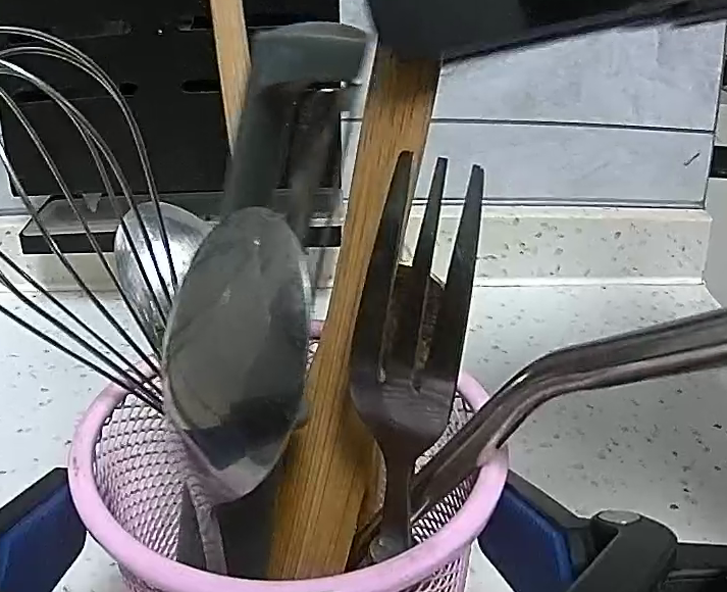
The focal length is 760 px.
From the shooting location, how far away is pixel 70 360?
31.1 centimetres

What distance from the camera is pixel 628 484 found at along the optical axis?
0.810 feet

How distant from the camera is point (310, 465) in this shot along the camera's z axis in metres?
0.120

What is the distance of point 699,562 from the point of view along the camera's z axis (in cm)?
9.1

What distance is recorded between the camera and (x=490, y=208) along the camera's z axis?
0.370 metres

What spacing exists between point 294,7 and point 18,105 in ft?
0.403

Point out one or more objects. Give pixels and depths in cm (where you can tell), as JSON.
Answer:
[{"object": "wire whisk", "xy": [26, 200]}, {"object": "pink mesh cup", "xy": [286, 573]}, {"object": "flat bamboo utensil", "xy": [330, 431], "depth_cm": 11.9}, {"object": "bent metal straw", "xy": [622, 368], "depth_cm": 10.0}]

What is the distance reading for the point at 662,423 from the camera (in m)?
0.278

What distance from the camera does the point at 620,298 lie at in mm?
370

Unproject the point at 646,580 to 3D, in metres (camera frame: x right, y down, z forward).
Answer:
(0.035, 0.034, 0.082)

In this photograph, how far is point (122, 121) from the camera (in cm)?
30.0

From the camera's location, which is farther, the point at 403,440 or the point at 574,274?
the point at 574,274

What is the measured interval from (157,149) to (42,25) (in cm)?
7.3

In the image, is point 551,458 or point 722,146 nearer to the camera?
point 551,458

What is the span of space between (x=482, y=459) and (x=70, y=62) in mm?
244

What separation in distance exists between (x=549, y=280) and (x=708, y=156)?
108 mm

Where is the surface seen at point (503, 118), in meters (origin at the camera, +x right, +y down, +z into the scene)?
(0.067, -0.084, 0.351)
